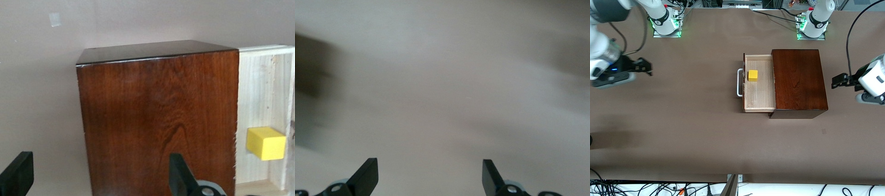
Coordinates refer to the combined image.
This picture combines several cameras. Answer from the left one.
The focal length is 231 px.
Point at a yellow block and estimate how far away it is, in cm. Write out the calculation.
Position in the image: (266, 142)
Edge pixels: (266, 126), (266, 160)
Size in pixels = 160 - 126 = 34 px
Actual size ~ 7.1 cm
Depth = focal length * actual size / size in pixels = 231 * 7.1 / 34 = 48.2 cm
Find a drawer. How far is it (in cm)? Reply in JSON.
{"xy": [266, 86], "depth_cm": 48.5}
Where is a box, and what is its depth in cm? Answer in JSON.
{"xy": [162, 116], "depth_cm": 37.3}
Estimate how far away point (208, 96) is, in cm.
37.2
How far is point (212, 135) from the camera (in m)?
0.387
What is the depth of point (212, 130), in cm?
38.5
